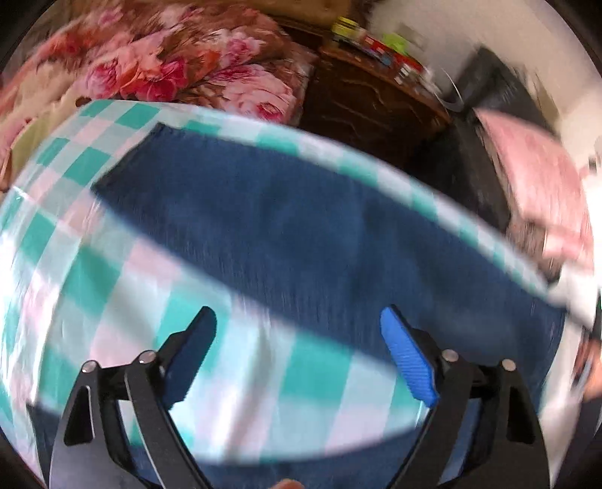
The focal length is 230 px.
Estimate depth: the dark wooden nightstand at pixel (368, 93). Use m. No need to be exact. Use a full sentence.
Judging by eye, the dark wooden nightstand at pixel (368, 93) is 0.66 meters from the camera.
Guess how far the point at (277, 169) is from the lens. Use m. No need to be exact. Use a full sentence.
The estimated depth of the point at (277, 169) from the camera is 0.25 meters.
i need the depth for the point at (295, 409)
Use m. No need to be exact. Use a full sentence.
The distance from the camera to the point at (295, 409) is 0.15 meters.
What depth would a depth sensor at the camera report for the point at (372, 236) in m? No need to be exact. Use a full sentence.
The point at (372, 236) appears at a camera distance of 0.24 meters.
